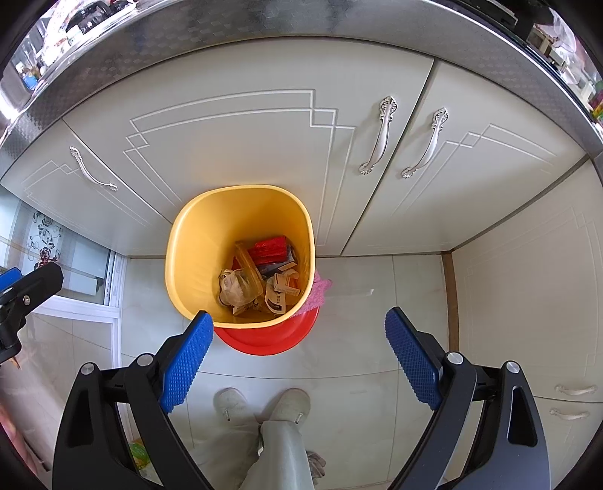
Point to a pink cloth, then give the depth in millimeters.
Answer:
(319, 292), 528 millimeters

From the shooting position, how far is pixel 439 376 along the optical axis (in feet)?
0.202

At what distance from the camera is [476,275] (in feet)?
1.945

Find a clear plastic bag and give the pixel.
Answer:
(234, 288)

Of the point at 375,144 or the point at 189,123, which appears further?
the point at 375,144

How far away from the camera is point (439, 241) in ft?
2.092

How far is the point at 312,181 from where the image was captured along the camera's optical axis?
0.347 metres

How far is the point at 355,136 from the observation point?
0.807 feet

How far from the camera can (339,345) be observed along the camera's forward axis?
2.362 ft

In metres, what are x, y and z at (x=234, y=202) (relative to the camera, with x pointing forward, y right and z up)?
(0.381, -0.114, 0.077)

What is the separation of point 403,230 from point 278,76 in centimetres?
47.8

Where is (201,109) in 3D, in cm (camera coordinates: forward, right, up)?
(19.6, -10.4, 14.5)

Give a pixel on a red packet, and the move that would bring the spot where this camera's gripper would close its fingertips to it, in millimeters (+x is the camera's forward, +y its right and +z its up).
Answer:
(270, 249), offset (361, -67, 33)

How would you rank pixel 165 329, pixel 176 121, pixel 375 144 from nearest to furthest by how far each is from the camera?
pixel 176 121, pixel 375 144, pixel 165 329

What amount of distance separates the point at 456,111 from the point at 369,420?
0.886 metres

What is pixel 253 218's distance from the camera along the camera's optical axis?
436mm

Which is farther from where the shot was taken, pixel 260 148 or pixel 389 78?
pixel 260 148

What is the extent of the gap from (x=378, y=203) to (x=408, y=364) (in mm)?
365

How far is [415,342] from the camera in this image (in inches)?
3.12

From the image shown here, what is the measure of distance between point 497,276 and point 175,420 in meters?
1.225
